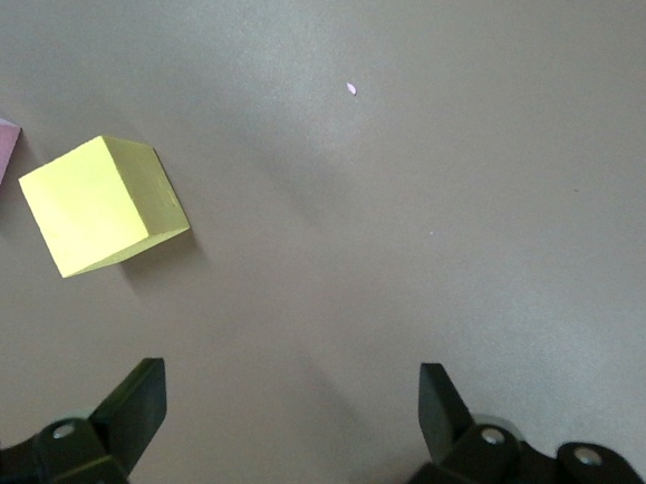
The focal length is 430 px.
Q: How far across, left or right, is the yellow block from the jaws? Tell me briefly.
A: Looks like 11.4 centimeters to the left.
Q: How far must the jaws travel forward to reach the level of the yellow block? Tell me briefly.
A: 8.4 centimeters ahead.
